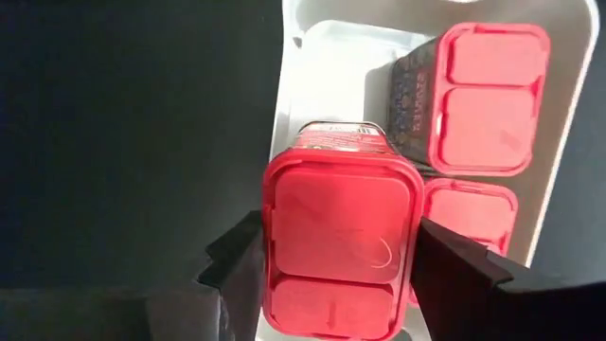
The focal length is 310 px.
To aim at the red blocky spice tin seen at column 468, row 80, where should the TCP go, across and up or down (metres)? 0.063 m to the right; 0.046 m up
